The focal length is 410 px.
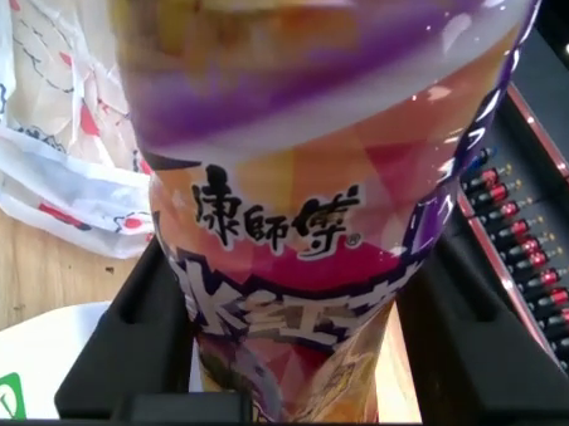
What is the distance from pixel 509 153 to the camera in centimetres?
180.3

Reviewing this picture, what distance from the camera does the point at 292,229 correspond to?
2.54 inches

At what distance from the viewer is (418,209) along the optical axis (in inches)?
2.69

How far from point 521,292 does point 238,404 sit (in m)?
1.823

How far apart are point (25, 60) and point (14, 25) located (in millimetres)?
27

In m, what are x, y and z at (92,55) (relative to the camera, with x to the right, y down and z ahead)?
(-0.160, -0.131, 0.337)

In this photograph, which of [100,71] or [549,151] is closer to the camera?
[100,71]

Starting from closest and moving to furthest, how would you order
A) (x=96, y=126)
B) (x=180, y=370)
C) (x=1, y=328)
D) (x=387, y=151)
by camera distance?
(x=387, y=151)
(x=180, y=370)
(x=1, y=328)
(x=96, y=126)

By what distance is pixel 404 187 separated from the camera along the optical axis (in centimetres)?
6.4

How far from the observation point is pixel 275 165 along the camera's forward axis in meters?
0.058

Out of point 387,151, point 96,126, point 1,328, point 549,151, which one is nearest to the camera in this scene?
point 387,151

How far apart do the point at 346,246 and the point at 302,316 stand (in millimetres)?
18

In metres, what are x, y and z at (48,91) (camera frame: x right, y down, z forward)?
(-0.157, -0.081, 0.269)

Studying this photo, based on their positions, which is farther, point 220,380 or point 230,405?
point 220,380

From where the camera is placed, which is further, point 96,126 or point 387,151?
point 96,126

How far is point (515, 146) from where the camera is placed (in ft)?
5.919

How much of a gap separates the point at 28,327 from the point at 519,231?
6.081 ft

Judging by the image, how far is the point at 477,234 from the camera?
5.678ft

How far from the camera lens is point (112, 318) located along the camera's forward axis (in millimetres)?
78

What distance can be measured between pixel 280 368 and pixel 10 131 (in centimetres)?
20.1

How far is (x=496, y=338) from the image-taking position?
0.255ft

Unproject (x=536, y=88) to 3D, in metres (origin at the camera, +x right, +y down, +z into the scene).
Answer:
(1.134, -0.562, 1.926)
